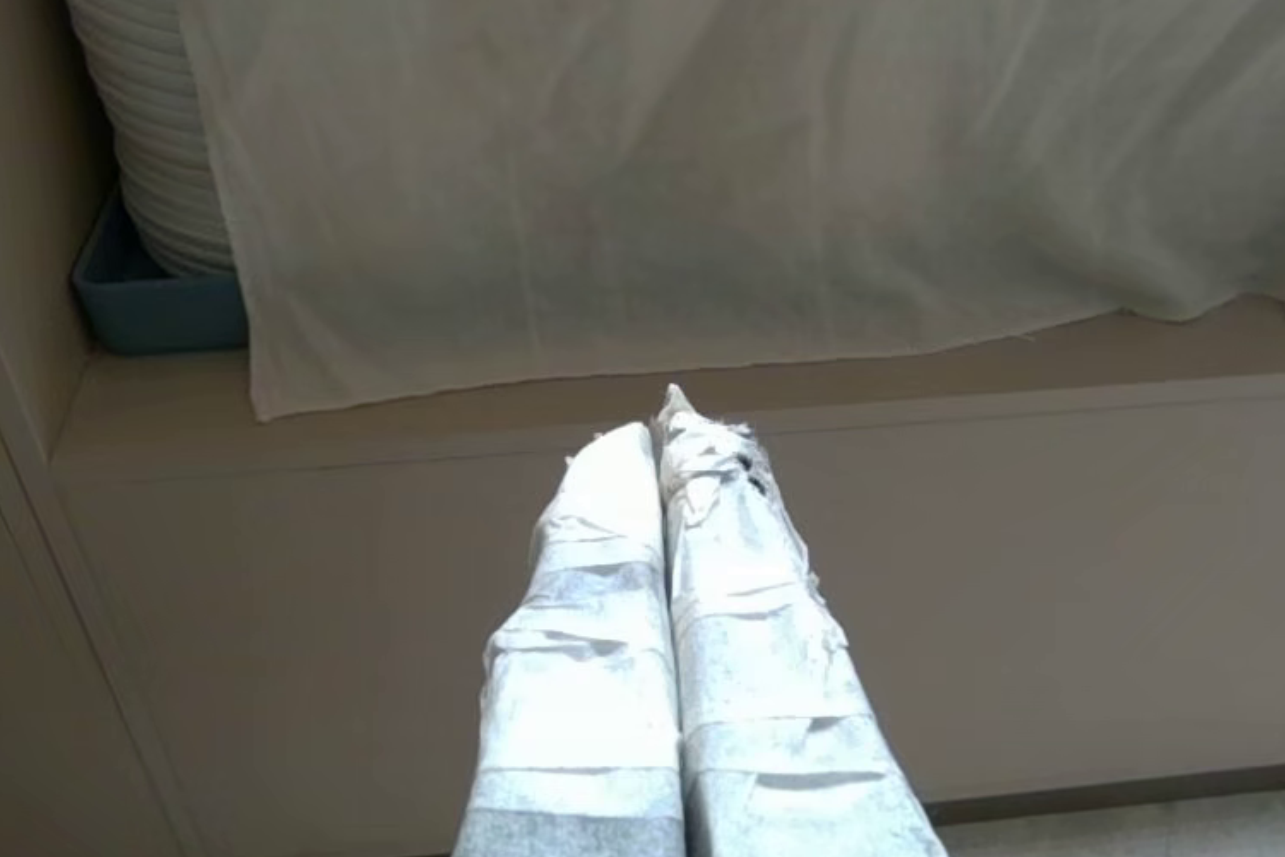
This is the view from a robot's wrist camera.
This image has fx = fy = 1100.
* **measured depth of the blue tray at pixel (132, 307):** 537 millimeters
